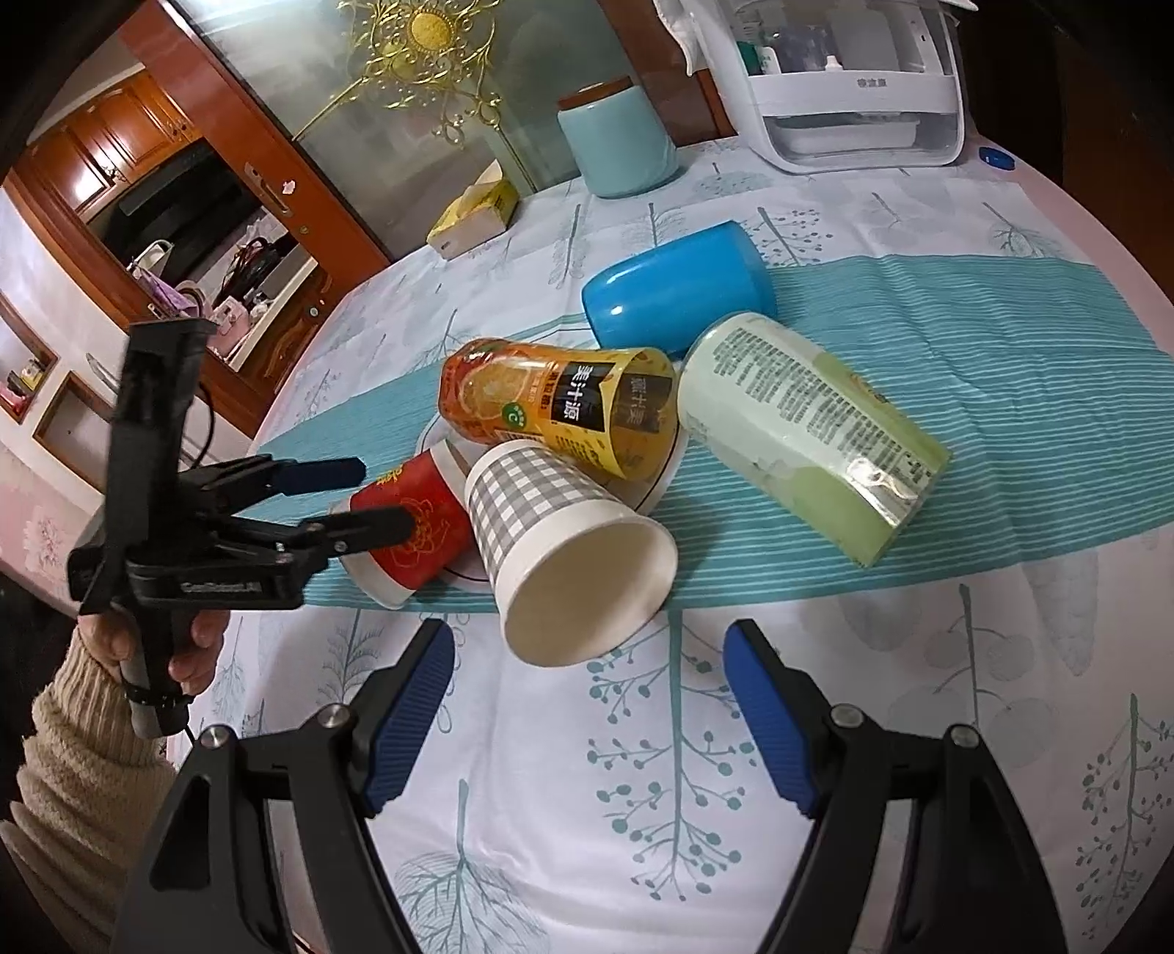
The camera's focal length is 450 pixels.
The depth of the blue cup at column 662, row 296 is 21.4 centimetres.
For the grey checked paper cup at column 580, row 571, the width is 6.1 centimetres.
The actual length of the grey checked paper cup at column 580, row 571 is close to 9.0 centimetres.
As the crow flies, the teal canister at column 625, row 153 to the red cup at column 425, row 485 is 40.2 centimetres.
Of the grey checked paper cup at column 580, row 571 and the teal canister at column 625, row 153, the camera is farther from the teal canister.
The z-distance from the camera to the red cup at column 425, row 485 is 21.5 centimetres.
